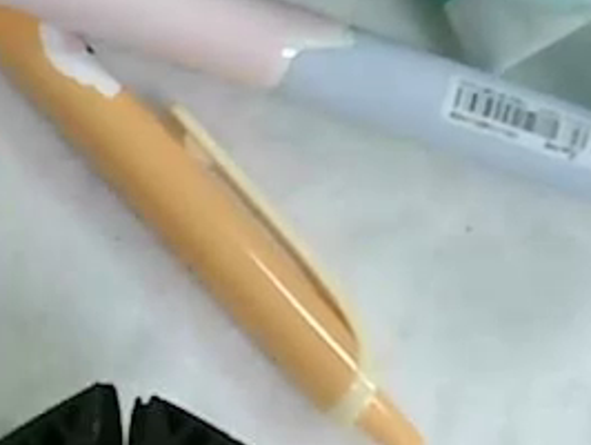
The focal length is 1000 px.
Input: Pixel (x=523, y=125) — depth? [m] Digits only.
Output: 0.140
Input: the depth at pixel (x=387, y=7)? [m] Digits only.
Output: 0.150
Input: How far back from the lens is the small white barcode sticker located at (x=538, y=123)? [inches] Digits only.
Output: 5.5
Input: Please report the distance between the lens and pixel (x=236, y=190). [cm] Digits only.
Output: 13.6
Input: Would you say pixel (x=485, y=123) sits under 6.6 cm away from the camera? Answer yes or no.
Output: No.
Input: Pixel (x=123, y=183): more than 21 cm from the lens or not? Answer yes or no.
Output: No.
